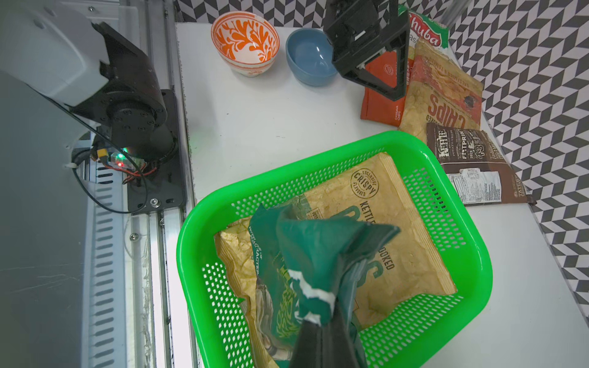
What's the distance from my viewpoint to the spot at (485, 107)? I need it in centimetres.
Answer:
52.5 cm
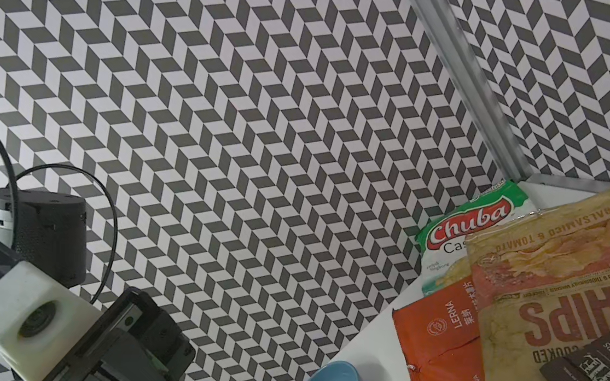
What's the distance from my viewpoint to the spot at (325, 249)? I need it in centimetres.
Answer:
62.0 cm
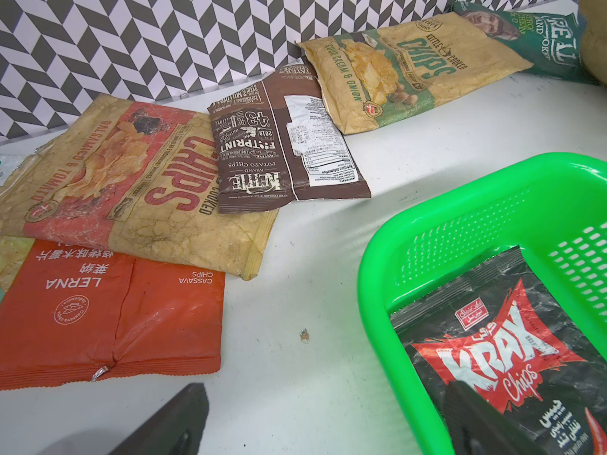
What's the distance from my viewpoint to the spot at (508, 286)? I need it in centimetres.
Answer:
24.7 cm
